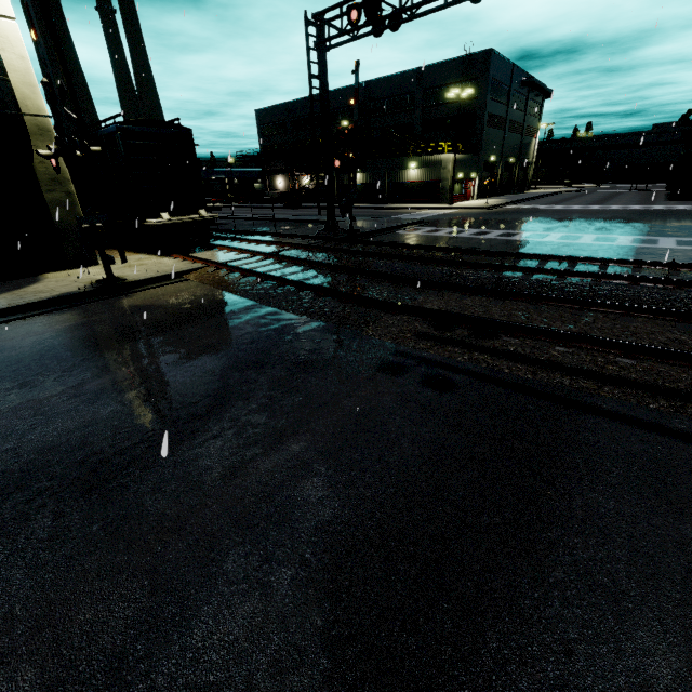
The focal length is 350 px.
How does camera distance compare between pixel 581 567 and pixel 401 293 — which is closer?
pixel 581 567

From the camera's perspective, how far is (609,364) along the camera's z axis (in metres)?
5.14

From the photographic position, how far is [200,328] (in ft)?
25.2

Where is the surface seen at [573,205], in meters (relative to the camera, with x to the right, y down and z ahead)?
(21.17, -13.03, 32.19)

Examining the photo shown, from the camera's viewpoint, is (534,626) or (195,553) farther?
(195,553)

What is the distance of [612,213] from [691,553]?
29.9m

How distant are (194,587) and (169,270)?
38.1ft

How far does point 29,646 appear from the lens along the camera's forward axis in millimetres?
2363

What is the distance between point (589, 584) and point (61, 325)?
10494 mm

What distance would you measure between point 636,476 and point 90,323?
10366 mm

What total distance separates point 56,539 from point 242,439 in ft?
6.02

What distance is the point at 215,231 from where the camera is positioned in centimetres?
2277

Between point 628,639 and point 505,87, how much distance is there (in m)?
55.3

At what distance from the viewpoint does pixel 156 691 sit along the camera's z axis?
2.12 m

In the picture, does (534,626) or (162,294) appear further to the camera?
(162,294)

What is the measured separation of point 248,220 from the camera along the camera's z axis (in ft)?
108

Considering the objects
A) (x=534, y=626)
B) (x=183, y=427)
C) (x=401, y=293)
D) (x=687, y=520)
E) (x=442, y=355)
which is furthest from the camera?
(x=401, y=293)

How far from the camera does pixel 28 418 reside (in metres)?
4.80

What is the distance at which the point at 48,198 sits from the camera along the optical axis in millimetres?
12039

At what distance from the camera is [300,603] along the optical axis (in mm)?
2531

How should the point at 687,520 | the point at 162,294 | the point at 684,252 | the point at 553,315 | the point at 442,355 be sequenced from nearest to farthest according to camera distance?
the point at 687,520, the point at 442,355, the point at 553,315, the point at 162,294, the point at 684,252

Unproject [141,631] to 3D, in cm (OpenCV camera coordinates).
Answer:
(-143, 199, 241)

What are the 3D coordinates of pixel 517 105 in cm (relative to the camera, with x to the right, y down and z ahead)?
(2336, -3279, 4716)
